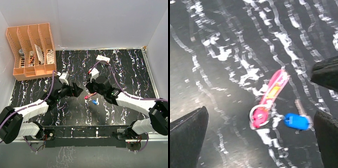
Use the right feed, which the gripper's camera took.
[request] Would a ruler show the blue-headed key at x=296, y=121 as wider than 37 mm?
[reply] No.
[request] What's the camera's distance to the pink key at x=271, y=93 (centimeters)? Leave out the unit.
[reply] 29.3
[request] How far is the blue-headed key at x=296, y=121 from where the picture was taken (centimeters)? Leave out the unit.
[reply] 29.9
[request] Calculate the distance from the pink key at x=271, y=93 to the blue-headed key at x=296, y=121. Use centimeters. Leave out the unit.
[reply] 6.1
